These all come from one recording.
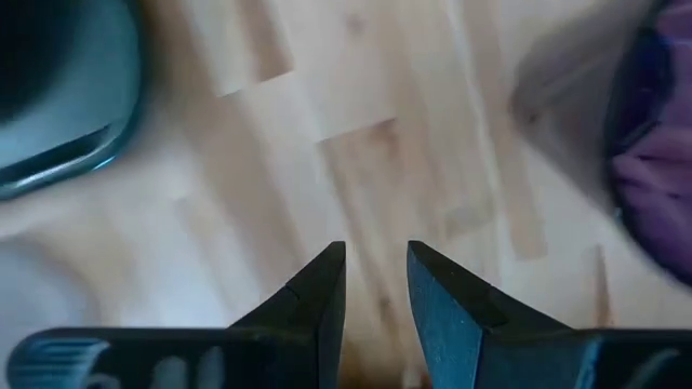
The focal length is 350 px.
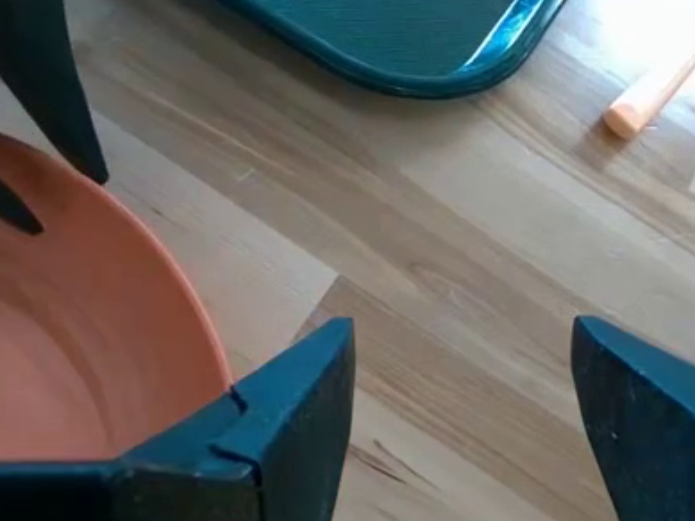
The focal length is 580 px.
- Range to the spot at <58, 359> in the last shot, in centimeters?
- In camera coordinates, the spot at <58, 359> in the last shot has a depth of 20.3 cm.
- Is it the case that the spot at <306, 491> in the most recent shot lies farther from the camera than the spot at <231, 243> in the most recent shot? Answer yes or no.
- no
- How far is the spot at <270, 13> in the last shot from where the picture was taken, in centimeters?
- The distance from the camera to the spot at <270, 13> in the last shot comes out to 23.9 cm.
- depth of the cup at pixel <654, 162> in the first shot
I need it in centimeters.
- The z-distance from the camera to the cup at pixel <654, 162> in the first shot is 16.8 cm.
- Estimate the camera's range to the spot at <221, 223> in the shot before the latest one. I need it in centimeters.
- The distance from the camera to the spot at <221, 223> in the shot before the latest one is 21.9 cm.
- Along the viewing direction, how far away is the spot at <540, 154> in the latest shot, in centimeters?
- The spot at <540, 154> in the latest shot sits 25.7 cm from the camera.
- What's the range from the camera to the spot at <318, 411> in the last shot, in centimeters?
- The camera sees the spot at <318, 411> in the last shot at a depth of 7.9 cm.
